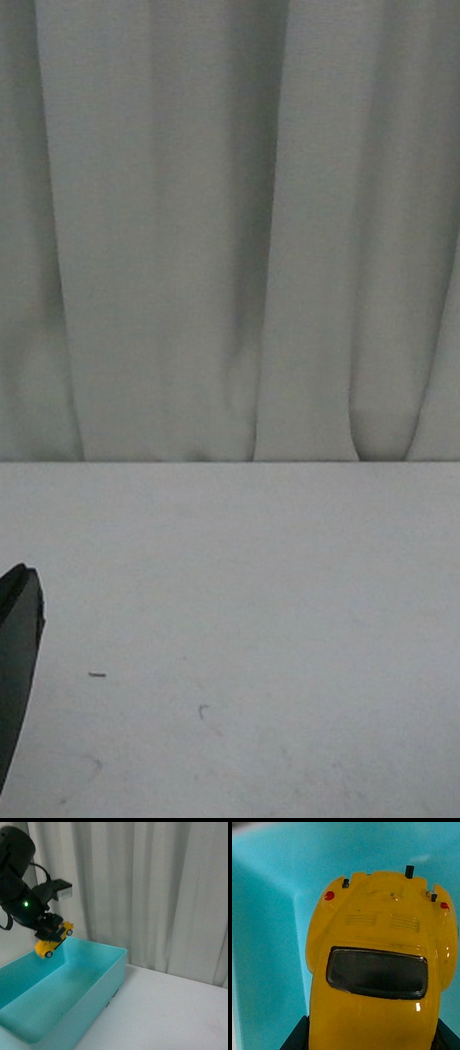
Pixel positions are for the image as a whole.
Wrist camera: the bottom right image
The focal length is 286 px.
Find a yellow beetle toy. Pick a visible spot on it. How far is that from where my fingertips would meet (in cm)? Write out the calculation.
Where the fingertips would meet: pixel (362, 1018), depth: about 10.2 cm
Yellow beetle toy: pixel (374, 990), depth: about 7.4 cm
Forward = object depth - fingertip depth = 7.4 - 10.2 = -2.8 cm
Right of the fingertips: about 0.1 cm
Down from the fingertips: about -1.3 cm
Straight-line distance = sqrt(forward^2 + right^2 + down^2) = sqrt((-2.8)^2 + 0.1^2 + (-1.3)^2) = 3.1 cm
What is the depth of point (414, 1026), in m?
0.075
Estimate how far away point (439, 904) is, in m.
0.084
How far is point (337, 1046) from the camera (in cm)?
7.9
